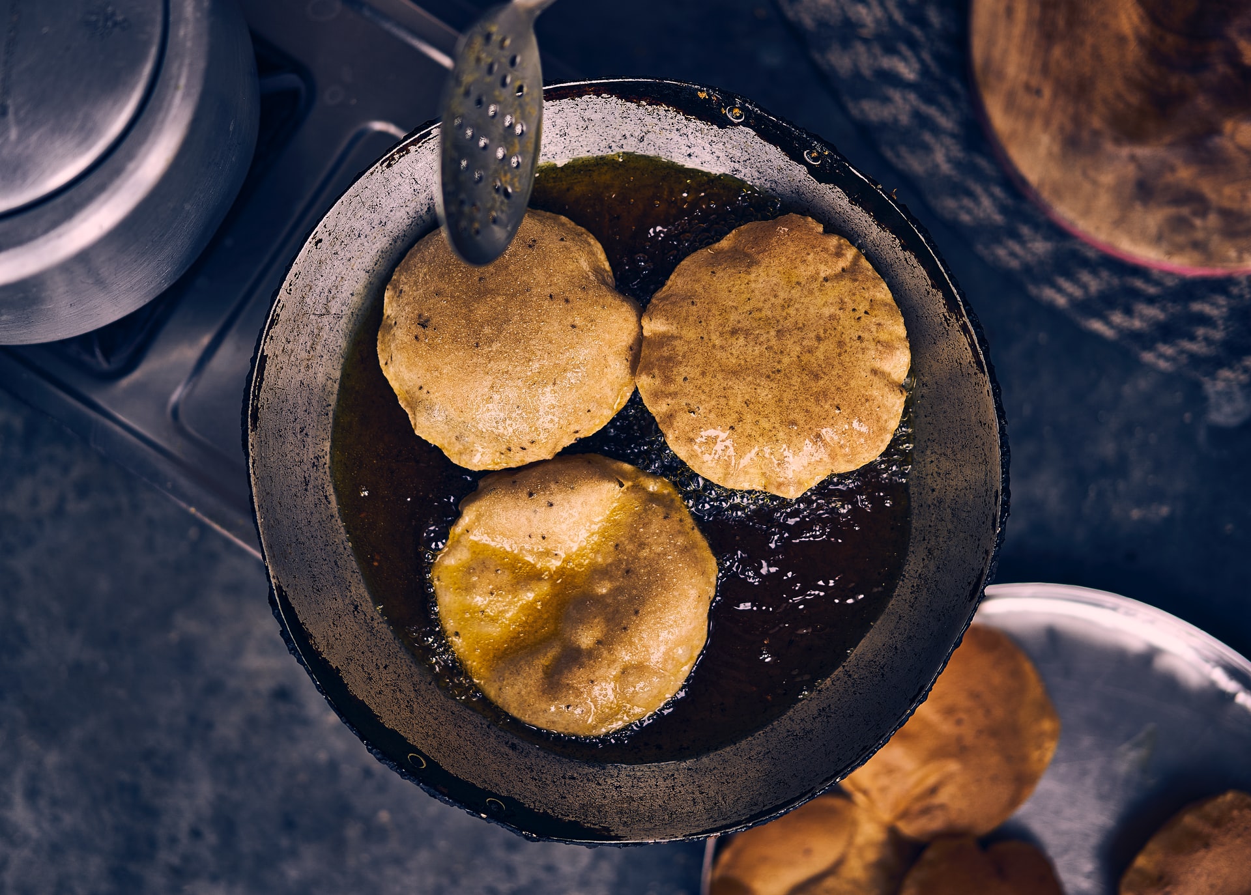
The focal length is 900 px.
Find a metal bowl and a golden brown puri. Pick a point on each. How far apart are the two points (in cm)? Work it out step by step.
Metal bowl: pixel (414, 693), depth ≈ 39.3 cm
Golden brown puri: pixel (775, 357), depth ≈ 36.8 cm
Gap across the image ≈ 21.0 cm
Depth gap = 39.3 - 36.8 = 2.5 cm
Distance = sqrt(gap across the image^2 + depth gap^2) = sqrt(21.0^2 + 2.5^2) = 21.1 cm
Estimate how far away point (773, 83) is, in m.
0.468
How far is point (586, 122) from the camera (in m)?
0.367
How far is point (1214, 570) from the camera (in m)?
0.498
